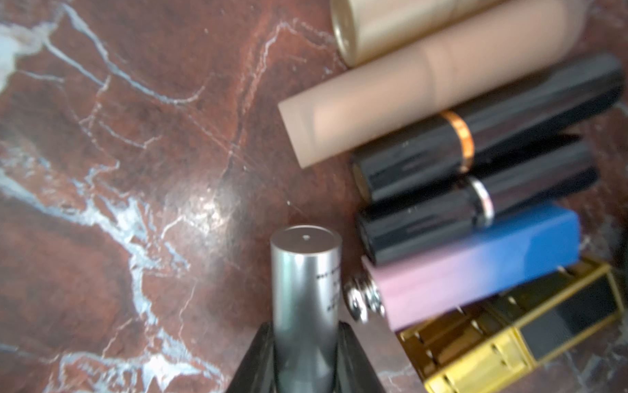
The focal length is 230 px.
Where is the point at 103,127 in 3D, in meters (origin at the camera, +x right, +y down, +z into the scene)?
(-0.071, -0.022, 0.074)

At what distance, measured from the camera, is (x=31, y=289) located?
0.08 m

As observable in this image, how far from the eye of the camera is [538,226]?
0.262ft

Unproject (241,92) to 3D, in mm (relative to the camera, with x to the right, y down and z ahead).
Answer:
(-25, -33, 77)

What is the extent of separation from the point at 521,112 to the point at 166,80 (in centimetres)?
11.0

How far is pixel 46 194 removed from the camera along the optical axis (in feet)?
0.25

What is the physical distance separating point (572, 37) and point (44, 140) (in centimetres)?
16.4

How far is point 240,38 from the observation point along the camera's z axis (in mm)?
73

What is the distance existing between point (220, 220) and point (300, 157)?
40 millimetres

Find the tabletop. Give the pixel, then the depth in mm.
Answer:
(124, 170), 78 mm

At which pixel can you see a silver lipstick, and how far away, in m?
(304, 277), 0.067 m

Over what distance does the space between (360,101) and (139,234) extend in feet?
0.29

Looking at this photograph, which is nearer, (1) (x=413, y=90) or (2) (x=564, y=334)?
(1) (x=413, y=90)

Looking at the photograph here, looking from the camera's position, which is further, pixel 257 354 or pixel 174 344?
pixel 174 344

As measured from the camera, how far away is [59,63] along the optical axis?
69 millimetres

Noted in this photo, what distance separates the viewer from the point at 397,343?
0.11m

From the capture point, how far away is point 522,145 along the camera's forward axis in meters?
0.08

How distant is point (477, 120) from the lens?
0.07 m
